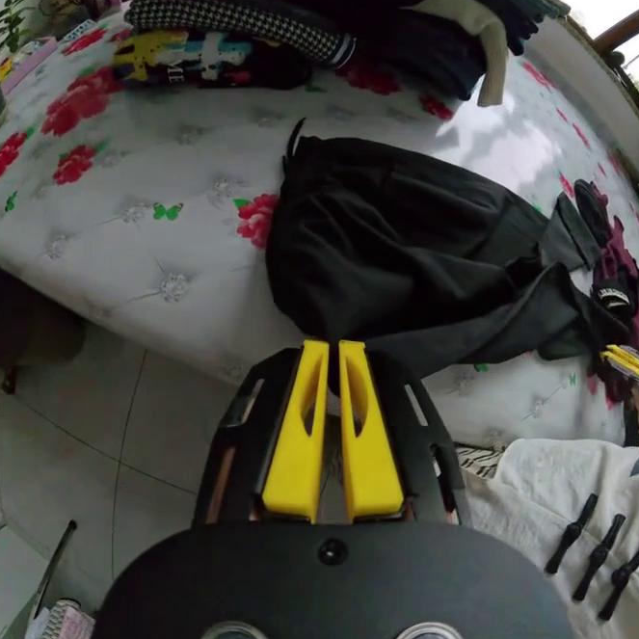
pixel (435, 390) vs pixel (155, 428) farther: Pixel (155, 428)
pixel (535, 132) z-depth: 64.2 cm
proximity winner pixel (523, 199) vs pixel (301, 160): Pixel (301, 160)
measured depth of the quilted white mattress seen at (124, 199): 33.7 cm
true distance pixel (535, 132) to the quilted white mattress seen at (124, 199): 121.6 cm
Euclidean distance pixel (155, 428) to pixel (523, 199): 170.7 cm
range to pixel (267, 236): 37.3 cm
